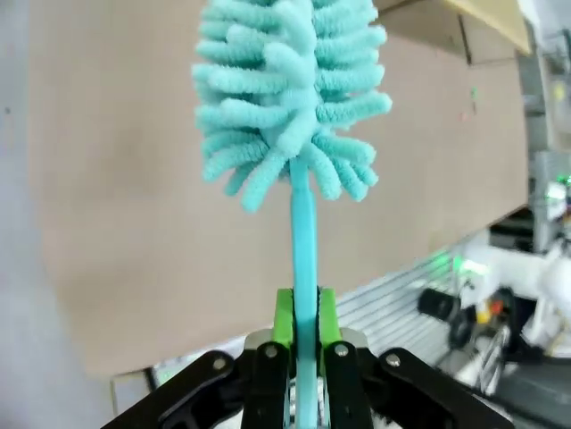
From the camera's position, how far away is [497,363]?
101.5cm

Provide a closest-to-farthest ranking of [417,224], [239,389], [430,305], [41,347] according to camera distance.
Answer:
[239,389]
[417,224]
[430,305]
[41,347]

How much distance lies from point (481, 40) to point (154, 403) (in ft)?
3.033

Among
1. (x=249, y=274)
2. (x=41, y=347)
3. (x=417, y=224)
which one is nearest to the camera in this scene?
(x=249, y=274)

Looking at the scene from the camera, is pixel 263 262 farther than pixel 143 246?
Yes

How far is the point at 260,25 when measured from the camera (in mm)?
94

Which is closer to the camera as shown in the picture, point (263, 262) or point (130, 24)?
point (130, 24)

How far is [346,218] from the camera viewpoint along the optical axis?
0.459m

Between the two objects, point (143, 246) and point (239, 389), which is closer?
point (239, 389)

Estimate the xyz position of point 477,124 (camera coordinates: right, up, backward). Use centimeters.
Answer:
(44.0, 21.7, -63.3)

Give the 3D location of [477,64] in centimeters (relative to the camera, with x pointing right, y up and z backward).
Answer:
(46.1, 37.2, -62.3)

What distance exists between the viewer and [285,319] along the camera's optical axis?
0.123 meters

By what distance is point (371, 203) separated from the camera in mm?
481

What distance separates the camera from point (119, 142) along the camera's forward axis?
29.7 centimetres

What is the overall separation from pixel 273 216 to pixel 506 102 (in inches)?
30.65

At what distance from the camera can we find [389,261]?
0.519 m

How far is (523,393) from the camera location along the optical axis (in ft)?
7.634

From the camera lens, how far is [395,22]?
0.470 metres

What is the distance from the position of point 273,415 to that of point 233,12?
127 millimetres

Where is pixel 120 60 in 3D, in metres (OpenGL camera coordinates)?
(-0.174, 0.168, -0.282)

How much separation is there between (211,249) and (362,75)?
294 mm

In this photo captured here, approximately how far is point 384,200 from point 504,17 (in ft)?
1.339

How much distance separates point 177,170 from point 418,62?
461 mm
